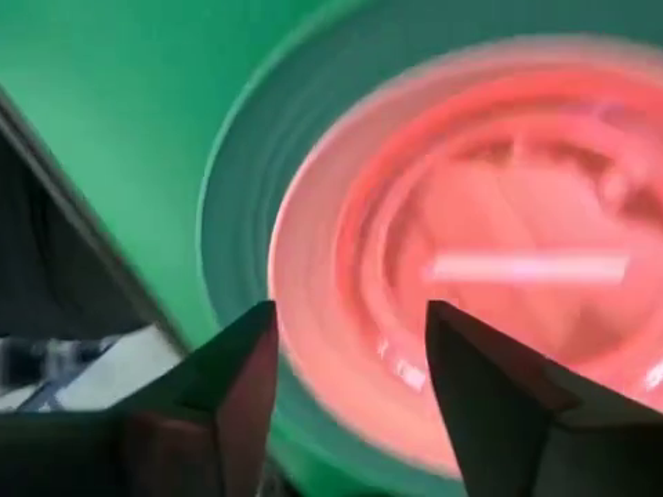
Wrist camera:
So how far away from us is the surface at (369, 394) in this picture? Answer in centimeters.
roughly 23.1 centimetres
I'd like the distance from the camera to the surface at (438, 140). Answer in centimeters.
roughly 17.8 centimetres
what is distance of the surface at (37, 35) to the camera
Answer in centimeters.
roughly 22.1 centimetres
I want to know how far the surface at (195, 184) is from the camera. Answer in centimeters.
roughly 23.8 centimetres
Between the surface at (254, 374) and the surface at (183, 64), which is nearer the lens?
the surface at (254, 374)
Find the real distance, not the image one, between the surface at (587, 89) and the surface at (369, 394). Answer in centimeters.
roughly 16.4 centimetres
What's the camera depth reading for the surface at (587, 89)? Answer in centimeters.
roughly 16.2 centimetres
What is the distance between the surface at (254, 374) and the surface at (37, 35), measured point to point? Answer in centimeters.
roughly 23.7 centimetres
